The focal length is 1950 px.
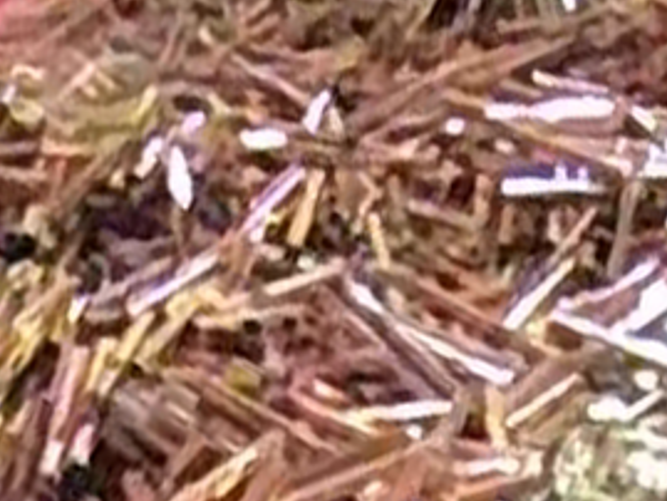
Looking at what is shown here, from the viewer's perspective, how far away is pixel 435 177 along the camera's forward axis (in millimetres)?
834

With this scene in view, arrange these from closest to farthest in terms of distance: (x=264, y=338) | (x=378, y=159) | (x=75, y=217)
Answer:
1. (x=264, y=338)
2. (x=75, y=217)
3. (x=378, y=159)

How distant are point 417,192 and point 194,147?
0.378 ft

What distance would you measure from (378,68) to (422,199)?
13.2cm

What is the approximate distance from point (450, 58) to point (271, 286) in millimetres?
265

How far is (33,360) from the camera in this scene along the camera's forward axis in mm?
679

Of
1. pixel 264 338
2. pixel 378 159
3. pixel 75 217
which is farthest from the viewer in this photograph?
pixel 378 159

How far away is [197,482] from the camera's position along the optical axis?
0.599 metres

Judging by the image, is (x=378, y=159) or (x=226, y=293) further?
(x=378, y=159)

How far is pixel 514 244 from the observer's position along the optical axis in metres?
0.783

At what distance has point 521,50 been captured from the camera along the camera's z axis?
0.914 meters

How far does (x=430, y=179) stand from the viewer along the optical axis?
83.2cm

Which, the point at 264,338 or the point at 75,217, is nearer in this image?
the point at 264,338

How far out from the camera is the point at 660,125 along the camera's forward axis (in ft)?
2.834

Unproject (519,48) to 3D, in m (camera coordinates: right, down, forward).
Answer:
(0.088, -0.095, 0.916)

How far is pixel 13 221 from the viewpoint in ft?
2.424

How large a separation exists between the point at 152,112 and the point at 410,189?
0.115 m

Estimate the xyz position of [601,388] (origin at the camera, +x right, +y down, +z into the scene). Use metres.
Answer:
(0.098, 0.051, 0.714)

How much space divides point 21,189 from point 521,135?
8.33 inches

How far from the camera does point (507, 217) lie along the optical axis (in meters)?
0.789

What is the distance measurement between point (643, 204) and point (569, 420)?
12.7 centimetres

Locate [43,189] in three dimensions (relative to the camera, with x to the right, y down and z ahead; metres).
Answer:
(-0.109, -0.023, 0.754)
